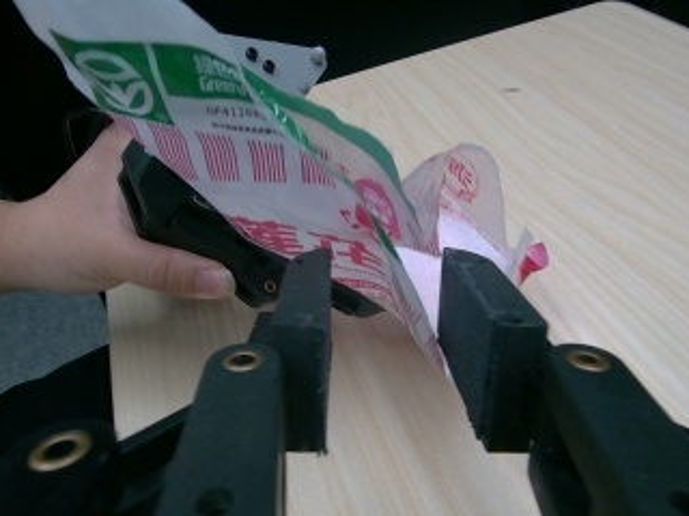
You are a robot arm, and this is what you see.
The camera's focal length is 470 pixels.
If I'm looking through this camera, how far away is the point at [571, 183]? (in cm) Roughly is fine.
about 34 centimeters
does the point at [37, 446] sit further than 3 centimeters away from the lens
yep
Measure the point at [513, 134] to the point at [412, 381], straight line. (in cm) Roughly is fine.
about 24 centimeters
